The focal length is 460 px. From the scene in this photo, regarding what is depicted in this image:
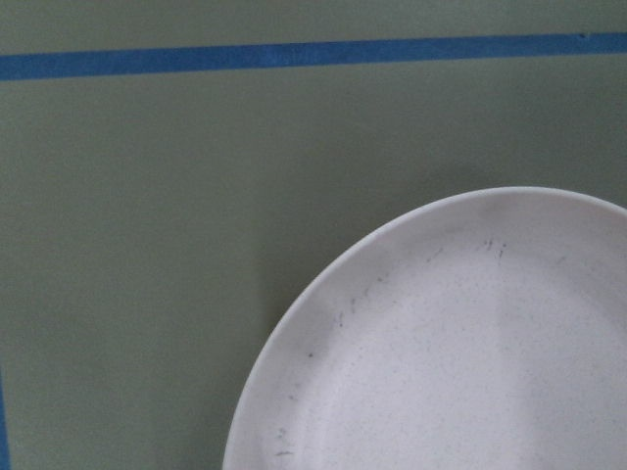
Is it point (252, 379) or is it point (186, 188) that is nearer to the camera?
point (252, 379)

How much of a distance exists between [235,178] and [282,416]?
0.09 meters

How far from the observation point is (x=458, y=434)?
0.19 meters

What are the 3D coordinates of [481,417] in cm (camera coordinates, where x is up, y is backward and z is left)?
(-7.4, -18.7, -6.9)

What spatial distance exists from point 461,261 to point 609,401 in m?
0.09

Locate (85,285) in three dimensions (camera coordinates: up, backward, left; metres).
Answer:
(-0.018, -0.175, 0.088)

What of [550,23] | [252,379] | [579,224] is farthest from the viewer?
[550,23]

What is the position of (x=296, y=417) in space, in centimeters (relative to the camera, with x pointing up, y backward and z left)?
(-6.8, -17.1, 0.7)

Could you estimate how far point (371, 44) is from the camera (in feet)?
0.63

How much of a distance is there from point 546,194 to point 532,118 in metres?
0.05

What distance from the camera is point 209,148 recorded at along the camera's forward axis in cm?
18.2

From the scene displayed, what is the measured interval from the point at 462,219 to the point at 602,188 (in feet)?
0.28

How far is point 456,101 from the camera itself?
19.8 centimetres

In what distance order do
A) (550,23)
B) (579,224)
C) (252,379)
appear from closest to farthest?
(252,379) → (579,224) → (550,23)

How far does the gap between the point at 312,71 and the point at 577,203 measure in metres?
0.12

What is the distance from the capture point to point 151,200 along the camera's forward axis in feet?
0.59

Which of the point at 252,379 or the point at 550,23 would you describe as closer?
the point at 252,379

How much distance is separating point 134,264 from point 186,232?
2.3cm

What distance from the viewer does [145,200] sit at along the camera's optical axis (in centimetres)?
17.9

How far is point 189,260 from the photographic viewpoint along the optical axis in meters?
0.18

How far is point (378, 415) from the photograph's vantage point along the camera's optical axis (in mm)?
180

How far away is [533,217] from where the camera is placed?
0.571 feet
